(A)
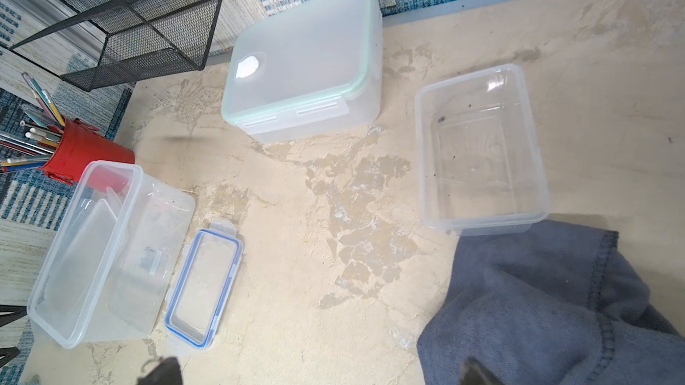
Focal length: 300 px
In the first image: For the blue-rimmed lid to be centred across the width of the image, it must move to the right.
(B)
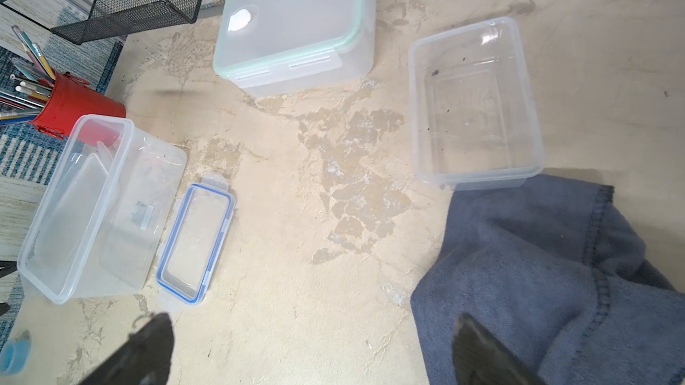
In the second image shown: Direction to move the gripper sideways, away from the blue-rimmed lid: right.
